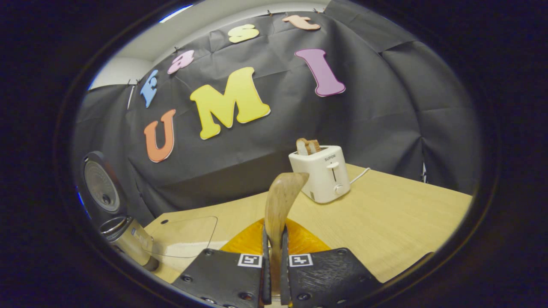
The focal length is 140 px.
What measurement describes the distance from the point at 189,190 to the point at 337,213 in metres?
0.689

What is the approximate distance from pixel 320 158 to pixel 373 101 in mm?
483

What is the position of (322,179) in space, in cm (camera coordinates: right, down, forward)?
(13.7, 3.9, 36.5)

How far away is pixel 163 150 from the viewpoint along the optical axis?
24.48 inches

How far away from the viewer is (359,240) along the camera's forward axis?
0.191m

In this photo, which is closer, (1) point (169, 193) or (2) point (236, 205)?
(2) point (236, 205)

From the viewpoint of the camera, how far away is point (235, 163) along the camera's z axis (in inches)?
23.20

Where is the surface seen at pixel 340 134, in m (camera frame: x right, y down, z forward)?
(0.297, -0.161, 0.550)

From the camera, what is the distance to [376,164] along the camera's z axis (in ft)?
1.815

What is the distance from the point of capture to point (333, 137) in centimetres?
55.7

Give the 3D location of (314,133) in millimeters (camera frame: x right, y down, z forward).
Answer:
(176, -156, 547)

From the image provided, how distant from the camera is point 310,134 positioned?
54.8cm

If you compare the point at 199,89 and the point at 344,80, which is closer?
the point at 344,80

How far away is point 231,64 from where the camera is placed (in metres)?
0.503

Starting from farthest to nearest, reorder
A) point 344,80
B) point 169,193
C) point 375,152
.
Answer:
point 169,193 > point 375,152 > point 344,80

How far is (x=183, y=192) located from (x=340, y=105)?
0.917 meters

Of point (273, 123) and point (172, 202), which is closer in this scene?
point (273, 123)

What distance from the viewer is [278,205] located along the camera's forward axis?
103mm

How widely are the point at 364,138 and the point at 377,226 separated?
0.491 m

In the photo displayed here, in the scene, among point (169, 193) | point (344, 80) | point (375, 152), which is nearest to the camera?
point (344, 80)

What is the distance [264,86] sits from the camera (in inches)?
19.94

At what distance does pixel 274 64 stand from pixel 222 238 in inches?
30.58

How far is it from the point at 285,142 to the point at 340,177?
278mm
